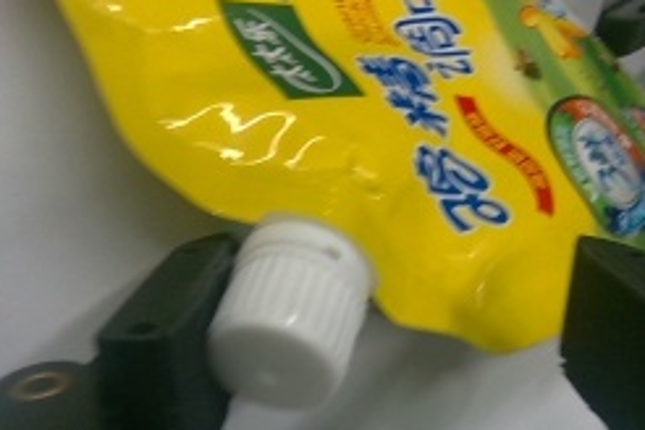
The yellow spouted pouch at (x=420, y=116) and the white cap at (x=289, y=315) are 7 cm apart.
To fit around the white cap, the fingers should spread 2 cm.
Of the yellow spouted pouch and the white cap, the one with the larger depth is the yellow spouted pouch.
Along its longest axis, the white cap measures 3 cm.
